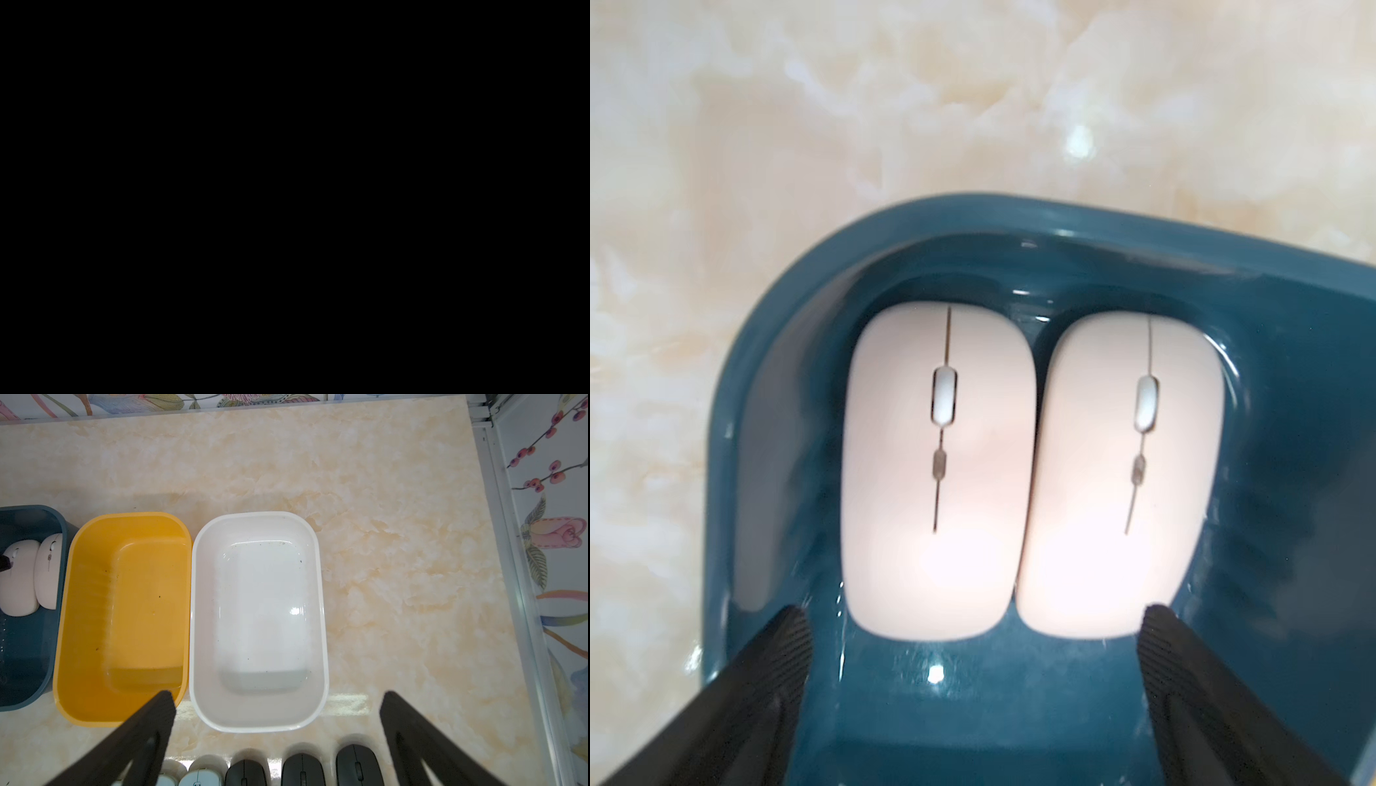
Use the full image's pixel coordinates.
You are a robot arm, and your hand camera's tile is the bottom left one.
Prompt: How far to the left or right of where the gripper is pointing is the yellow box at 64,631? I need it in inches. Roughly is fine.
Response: Left 10 inches

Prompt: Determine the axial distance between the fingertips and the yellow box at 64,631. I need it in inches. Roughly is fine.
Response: 6 inches

